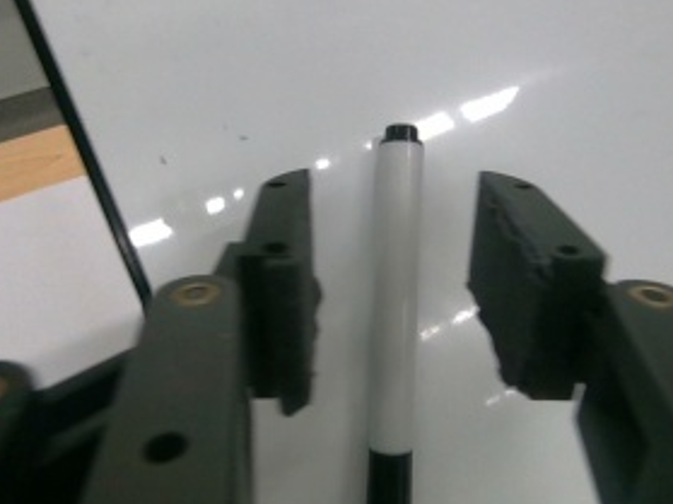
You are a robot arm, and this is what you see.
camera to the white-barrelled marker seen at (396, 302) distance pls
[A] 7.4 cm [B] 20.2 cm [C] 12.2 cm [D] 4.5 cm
C
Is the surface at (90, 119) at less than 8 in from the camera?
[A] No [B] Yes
B
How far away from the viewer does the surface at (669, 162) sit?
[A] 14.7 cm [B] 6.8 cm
A
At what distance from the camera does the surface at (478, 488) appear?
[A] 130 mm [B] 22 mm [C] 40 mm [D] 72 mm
A
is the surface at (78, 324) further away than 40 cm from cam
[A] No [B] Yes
A
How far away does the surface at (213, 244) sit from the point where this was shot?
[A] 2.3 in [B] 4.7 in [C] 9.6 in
B
